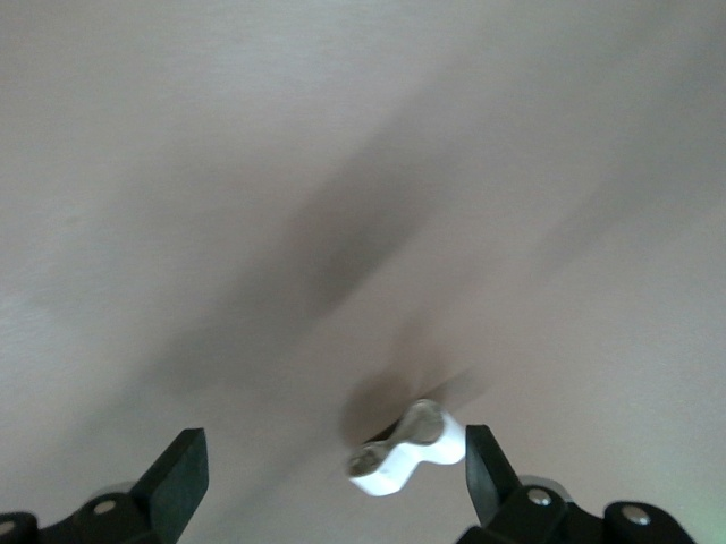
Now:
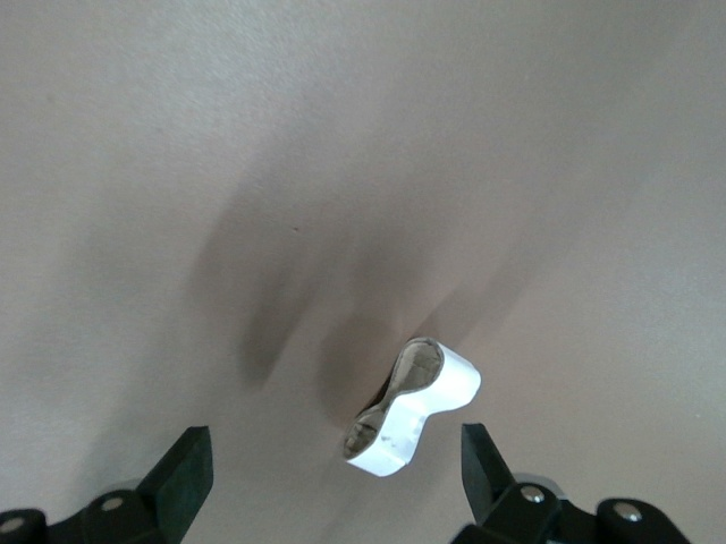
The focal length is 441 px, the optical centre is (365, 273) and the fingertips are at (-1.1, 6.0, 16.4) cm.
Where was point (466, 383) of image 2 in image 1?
[458, 447]
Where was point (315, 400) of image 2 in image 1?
[335, 424]
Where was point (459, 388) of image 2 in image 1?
[452, 449]
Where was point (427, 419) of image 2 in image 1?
[419, 463]
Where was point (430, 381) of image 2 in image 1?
[428, 442]
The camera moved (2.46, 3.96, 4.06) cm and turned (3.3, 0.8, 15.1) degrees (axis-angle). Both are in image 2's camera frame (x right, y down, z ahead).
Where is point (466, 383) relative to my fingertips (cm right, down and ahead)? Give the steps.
Same point in image 1: (458, 447)
Lens distortion: small
With the camera's turn undone = (458, 447) rotated by (-3.3, -0.8, -15.1) degrees = (500, 446)
Parallax in y = 446 - 383 = 63 px
Pixels from centre = 446 - 273 = 173 px
Depth = (focal length * move down - pixels from centre * move ahead) / parallax = (441 * 3.96 - 173 * 4.06) / 63 = (1746.36 - 702.38) / 63 = 1043.98 / 63 = 16.6 cm
Right of the camera = (x - centre x) * depth / focal length = (466 - 365) * 16.6 / 441 = 3.8 cm
Down from the camera = (y - centre y) * depth / focal length = (383 - 273) * 16.6 / 441 = 4.1 cm
From the fingertips = (right, down, depth) - fingertips = (3.8, 4.1, 16.6) - (-1.1, 6.0, 16.4) = (4.9, -1.9, 0.2) cm
Between the fingers? maybe
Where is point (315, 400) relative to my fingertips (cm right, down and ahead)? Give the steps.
Same point in image 1: (335, 424)
Lens distortion: small
With the camera's turn undone = (335, 424) rotated by (-3.3, -0.8, -15.1) degrees = (373, 456)
Parallax in x = 373 - 315 = 58 px
Pixels from centre = 373 - 365 = 8 px
Depth = (focal length * move right - pixels from centre * move ahead) / parallax = (441 * 2.46 - 8 * 4.06) / 58 = (1084.86 - 32.48) / 58 = 1052.38 / 58 = 18.1 cm
Right of the camera = (x - centre x) * depth / focal length = (315 - 365) * 18.1 / 441 = -2.1 cm
Down from the camera = (y - centre y) * depth / focal length = (400 - 273) * 18.1 / 441 = 5.2 cm
From the fingertips = (right, down, depth) - fingertips = (-2.1, 5.2, 18.1) - (-1.1, 6.0, 16.4) = (-1.0, -0.8, 1.7) cm
Between the fingers? no
